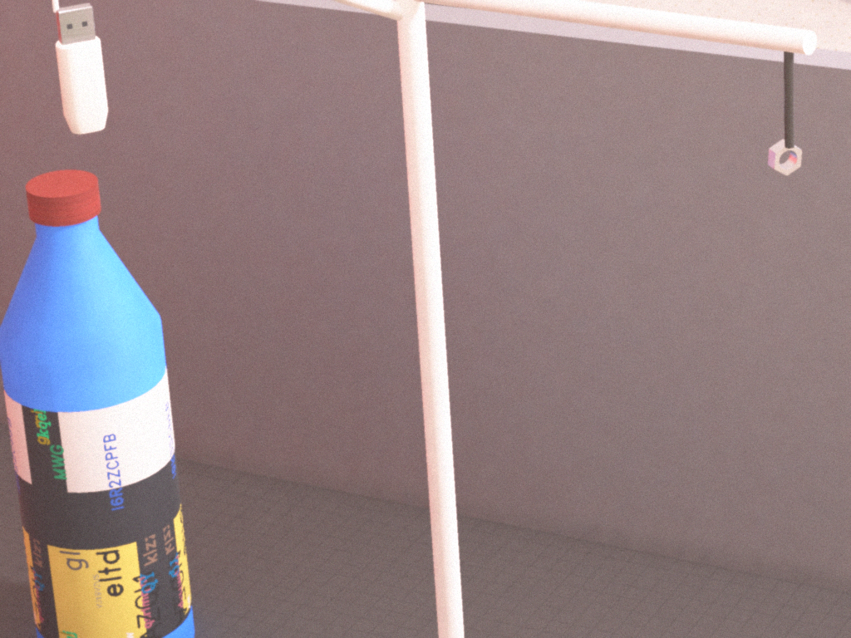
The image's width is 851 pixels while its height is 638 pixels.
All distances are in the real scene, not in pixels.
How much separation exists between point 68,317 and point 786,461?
33.4 cm

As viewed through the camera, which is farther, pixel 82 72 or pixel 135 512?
pixel 135 512

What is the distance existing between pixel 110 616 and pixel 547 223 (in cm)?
26.5

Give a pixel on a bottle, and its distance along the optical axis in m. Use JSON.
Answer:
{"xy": [91, 431], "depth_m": 1.240}

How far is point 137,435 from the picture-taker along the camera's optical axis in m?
1.250

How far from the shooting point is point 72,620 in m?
1.281

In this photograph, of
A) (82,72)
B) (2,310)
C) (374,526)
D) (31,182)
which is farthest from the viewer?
(2,310)

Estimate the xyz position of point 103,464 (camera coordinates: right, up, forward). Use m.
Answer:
(-0.136, -0.061, 1.247)

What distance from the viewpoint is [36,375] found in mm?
1232

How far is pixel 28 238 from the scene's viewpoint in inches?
58.77

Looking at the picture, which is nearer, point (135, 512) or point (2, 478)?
point (135, 512)

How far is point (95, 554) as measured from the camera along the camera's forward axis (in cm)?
126.4

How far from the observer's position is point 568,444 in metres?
1.386

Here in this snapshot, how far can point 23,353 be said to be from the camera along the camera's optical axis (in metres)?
1.233

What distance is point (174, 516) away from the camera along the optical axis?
1284 mm

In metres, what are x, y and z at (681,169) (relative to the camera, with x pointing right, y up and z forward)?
(0.112, 0.066, 1.297)

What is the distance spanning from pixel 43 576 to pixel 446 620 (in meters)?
0.214

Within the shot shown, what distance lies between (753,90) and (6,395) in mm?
344
